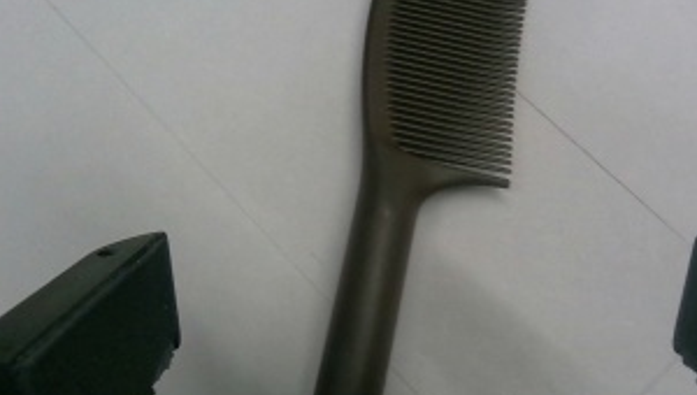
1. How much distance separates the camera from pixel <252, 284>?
15.6 cm
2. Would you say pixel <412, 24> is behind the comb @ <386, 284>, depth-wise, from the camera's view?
yes
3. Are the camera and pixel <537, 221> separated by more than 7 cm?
yes
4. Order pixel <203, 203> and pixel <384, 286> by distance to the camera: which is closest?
pixel <384, 286>
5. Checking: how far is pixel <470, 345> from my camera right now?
14.6 cm
